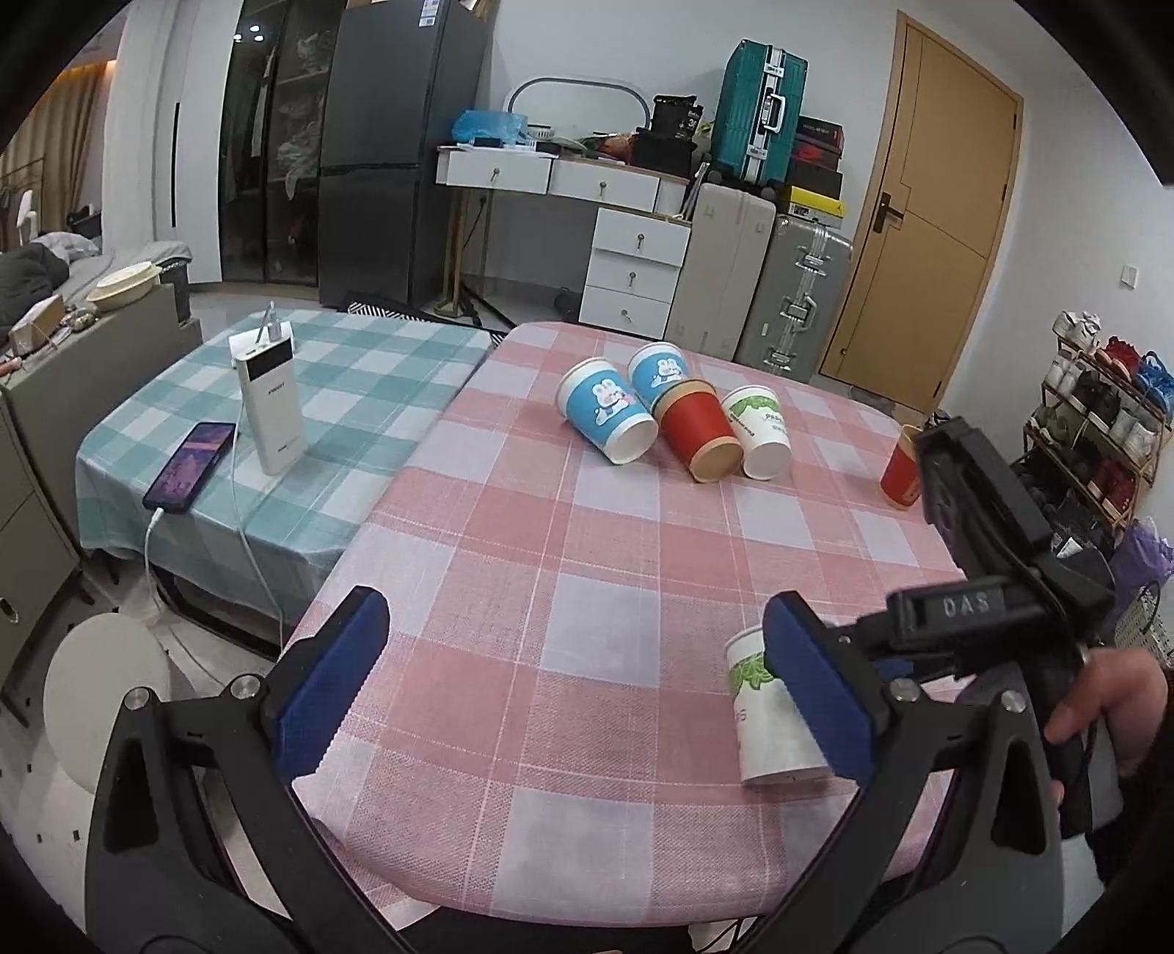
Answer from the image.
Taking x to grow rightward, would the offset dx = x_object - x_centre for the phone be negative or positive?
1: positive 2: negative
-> 2
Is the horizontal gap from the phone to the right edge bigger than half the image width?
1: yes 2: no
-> 1
